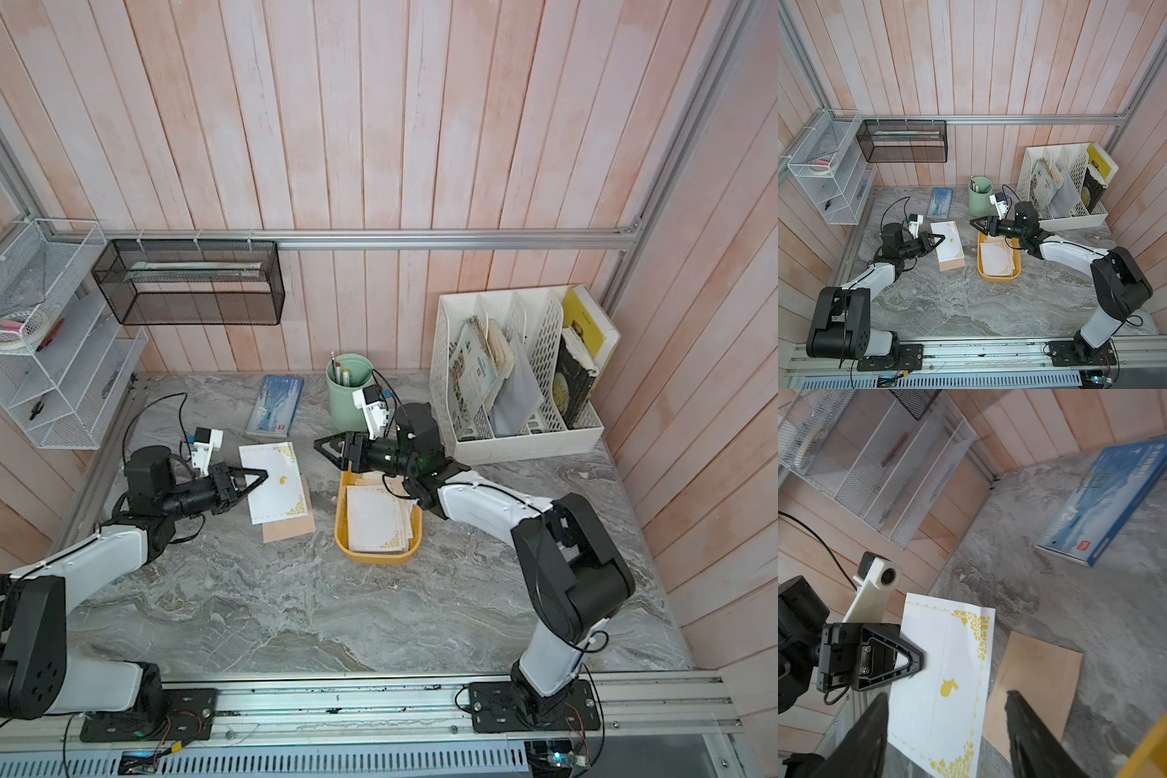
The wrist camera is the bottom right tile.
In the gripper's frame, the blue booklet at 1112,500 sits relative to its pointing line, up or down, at 4.7cm up.
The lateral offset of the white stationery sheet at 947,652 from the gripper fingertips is 0.4cm left.
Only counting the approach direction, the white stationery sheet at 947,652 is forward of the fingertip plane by 8.3cm.
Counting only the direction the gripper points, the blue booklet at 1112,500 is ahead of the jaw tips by 25.2cm.
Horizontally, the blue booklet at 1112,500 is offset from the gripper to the right.
